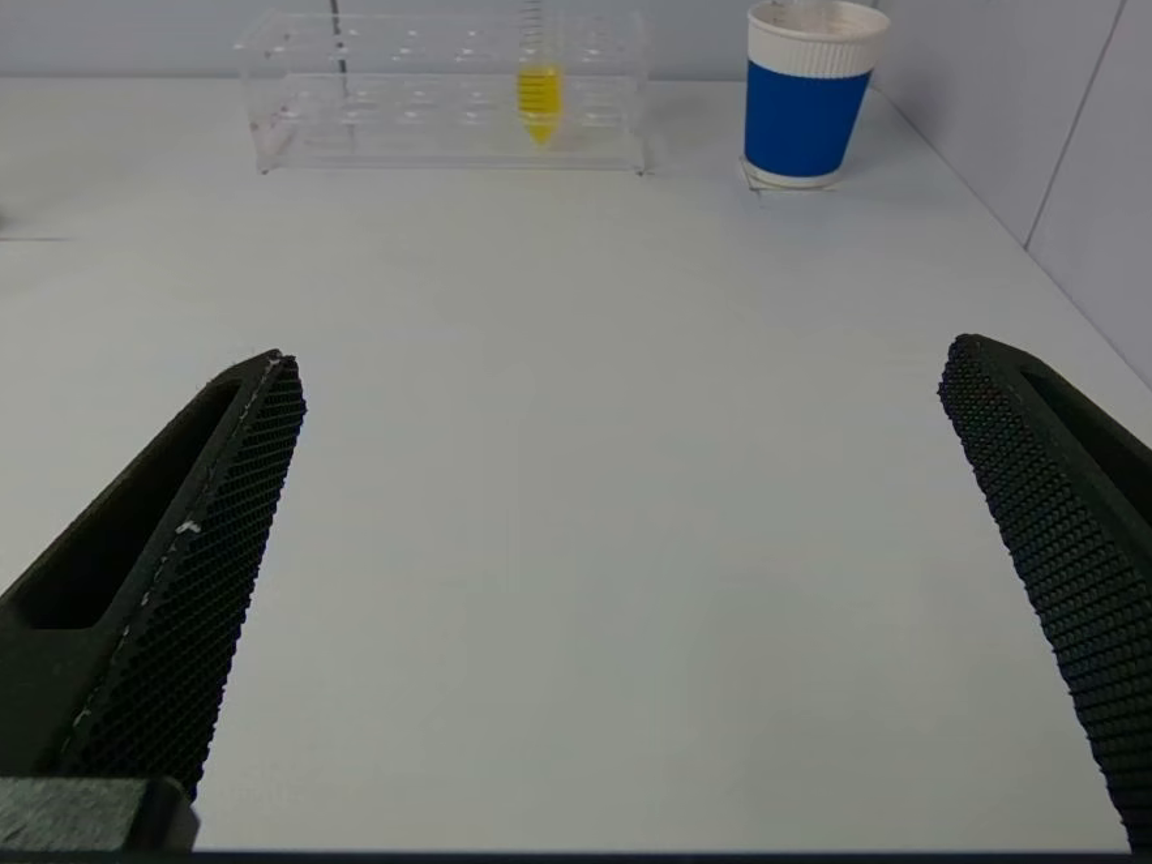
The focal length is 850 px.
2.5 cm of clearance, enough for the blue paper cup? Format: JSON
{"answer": false}
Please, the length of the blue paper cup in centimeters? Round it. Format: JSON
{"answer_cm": 11}
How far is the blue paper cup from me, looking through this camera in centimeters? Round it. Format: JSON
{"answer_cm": 44}
